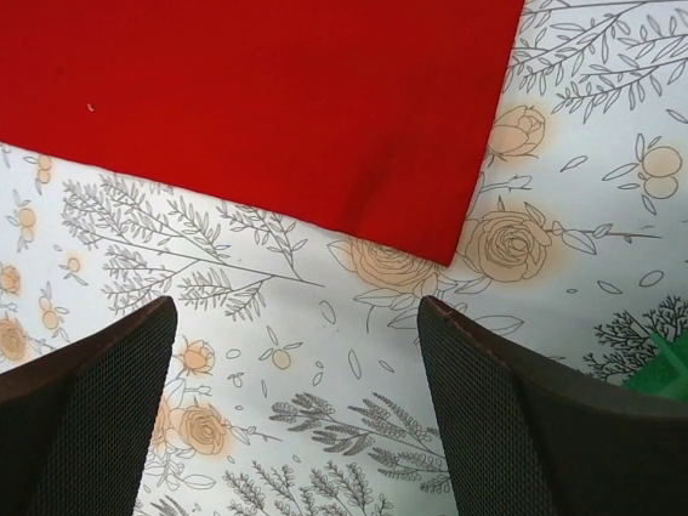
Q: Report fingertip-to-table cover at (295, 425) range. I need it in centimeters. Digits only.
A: 9.5
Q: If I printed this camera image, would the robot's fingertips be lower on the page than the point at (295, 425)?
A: no
